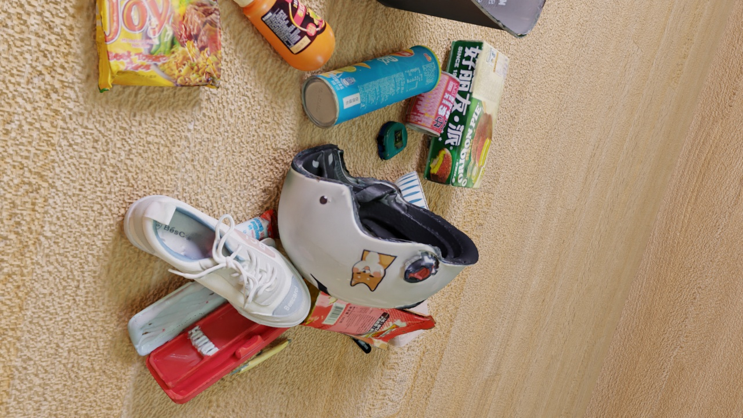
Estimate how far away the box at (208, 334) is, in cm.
64.5
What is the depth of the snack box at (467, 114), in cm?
91.7
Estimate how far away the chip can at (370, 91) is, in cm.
73.9
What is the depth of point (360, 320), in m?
0.772
